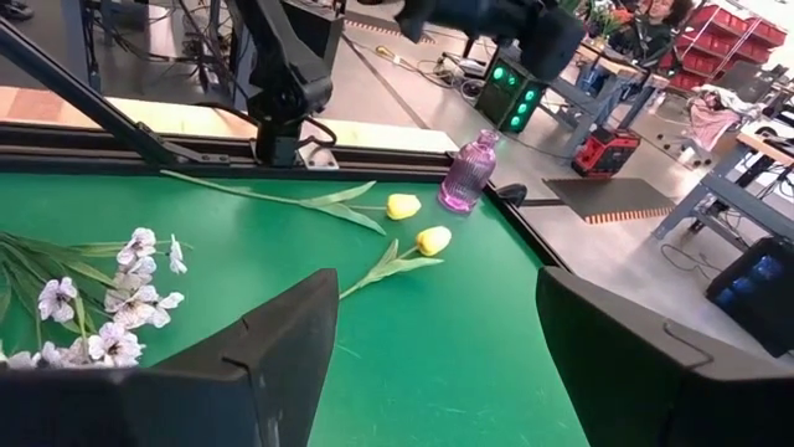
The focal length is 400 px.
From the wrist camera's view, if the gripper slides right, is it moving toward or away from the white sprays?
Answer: away from
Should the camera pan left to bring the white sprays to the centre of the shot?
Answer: yes
